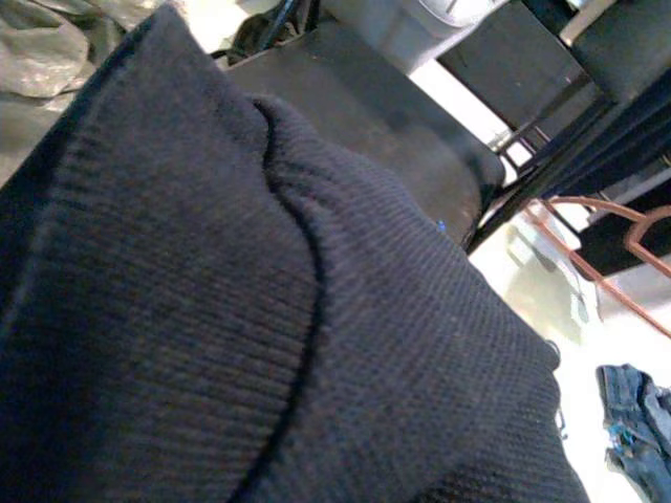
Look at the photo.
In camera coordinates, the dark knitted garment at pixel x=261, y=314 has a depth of 6.8 cm.
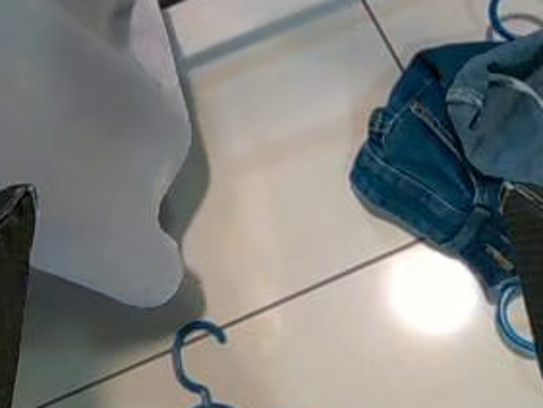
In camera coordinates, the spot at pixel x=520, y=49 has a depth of 69.6 cm.
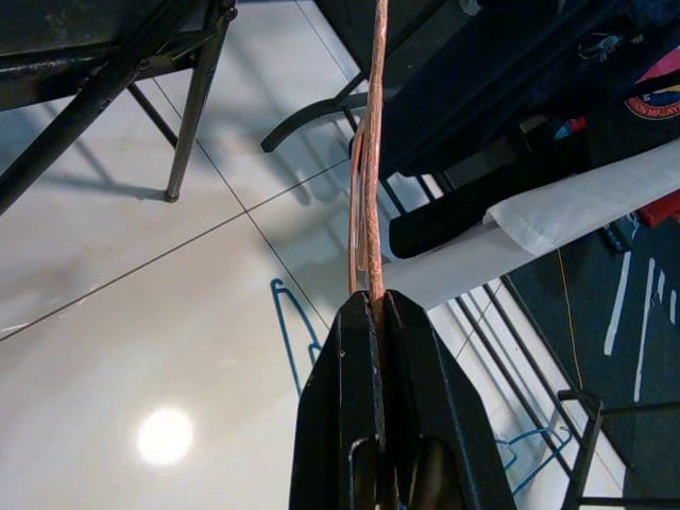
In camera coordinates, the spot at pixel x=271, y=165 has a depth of 102.6 cm.
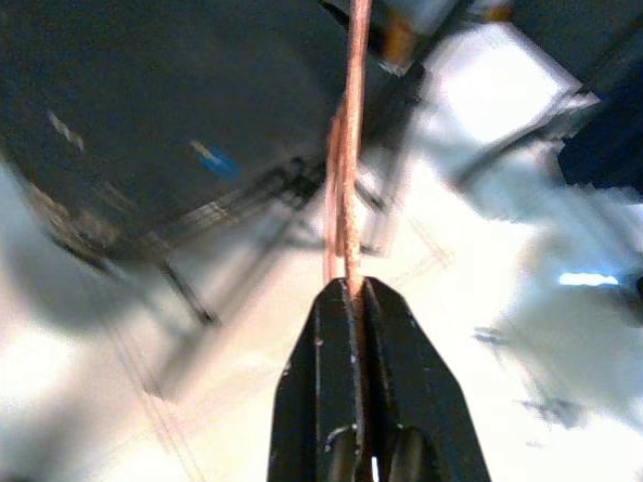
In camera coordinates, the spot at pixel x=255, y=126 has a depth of 42.4 cm.
